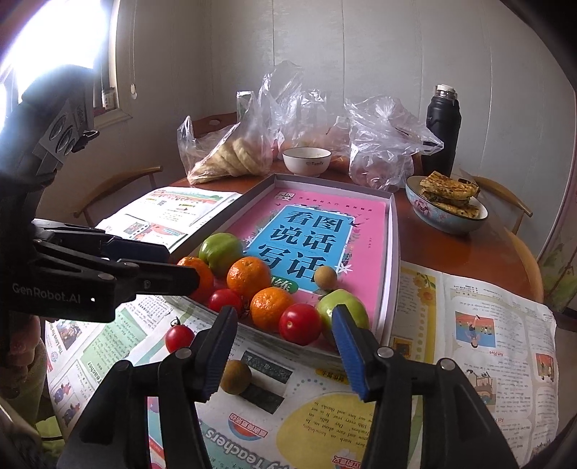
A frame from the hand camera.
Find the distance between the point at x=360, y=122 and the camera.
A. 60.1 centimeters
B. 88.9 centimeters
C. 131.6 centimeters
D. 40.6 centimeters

D

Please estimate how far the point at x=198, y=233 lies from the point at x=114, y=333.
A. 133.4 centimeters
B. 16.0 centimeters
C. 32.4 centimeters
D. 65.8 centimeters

B

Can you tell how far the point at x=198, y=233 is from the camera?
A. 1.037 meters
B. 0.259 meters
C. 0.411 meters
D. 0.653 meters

B

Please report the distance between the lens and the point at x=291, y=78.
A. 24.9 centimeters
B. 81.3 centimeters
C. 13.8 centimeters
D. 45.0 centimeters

D

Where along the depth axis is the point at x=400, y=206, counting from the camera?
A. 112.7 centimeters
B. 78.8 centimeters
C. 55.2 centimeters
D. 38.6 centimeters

D

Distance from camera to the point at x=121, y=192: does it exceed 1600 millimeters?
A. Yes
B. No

B

